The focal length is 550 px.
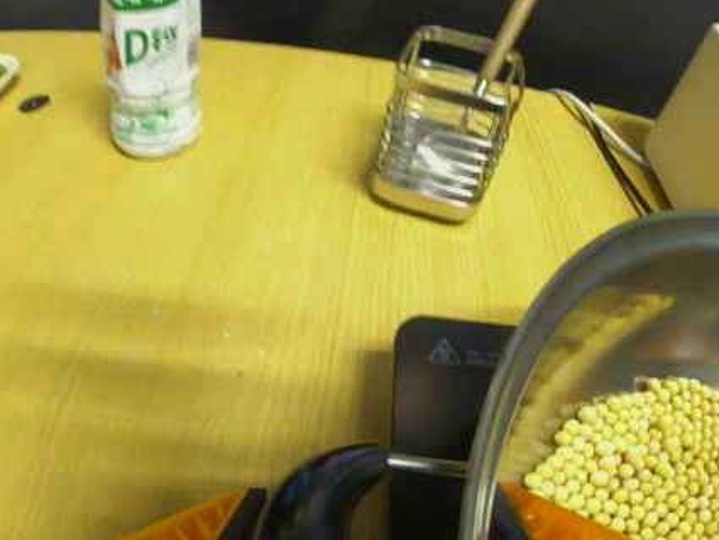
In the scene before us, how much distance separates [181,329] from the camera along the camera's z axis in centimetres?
26.4

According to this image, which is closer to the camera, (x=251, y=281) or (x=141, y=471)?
(x=141, y=471)

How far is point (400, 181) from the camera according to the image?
333 mm

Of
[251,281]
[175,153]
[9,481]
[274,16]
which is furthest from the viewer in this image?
[274,16]

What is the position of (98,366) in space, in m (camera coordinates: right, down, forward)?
(-0.127, 0.054, 0.239)

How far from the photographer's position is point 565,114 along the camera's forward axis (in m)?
0.493

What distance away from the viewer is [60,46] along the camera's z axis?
0.464 metres

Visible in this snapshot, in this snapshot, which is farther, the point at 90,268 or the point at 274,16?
the point at 274,16

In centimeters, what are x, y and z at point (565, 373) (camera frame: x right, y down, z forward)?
(7.8, 4.5, 19.2)

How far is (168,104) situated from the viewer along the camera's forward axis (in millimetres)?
326

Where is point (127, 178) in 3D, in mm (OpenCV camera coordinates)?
(-158, -69, 339)

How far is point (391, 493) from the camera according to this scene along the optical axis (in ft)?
0.543

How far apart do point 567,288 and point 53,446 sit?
0.223 m

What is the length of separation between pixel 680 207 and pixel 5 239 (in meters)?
0.483

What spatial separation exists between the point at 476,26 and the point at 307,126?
26.0 centimetres

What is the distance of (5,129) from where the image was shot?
0.358m

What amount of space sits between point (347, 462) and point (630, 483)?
0.120 metres

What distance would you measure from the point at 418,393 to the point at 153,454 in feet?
0.395

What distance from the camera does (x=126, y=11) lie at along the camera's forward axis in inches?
10.34

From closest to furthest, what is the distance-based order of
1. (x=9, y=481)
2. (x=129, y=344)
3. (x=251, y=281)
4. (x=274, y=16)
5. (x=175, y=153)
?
(x=9, y=481), (x=129, y=344), (x=251, y=281), (x=175, y=153), (x=274, y=16)

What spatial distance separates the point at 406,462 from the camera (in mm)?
171

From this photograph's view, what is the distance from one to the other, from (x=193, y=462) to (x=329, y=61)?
0.437 metres

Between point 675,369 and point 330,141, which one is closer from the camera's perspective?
point 675,369
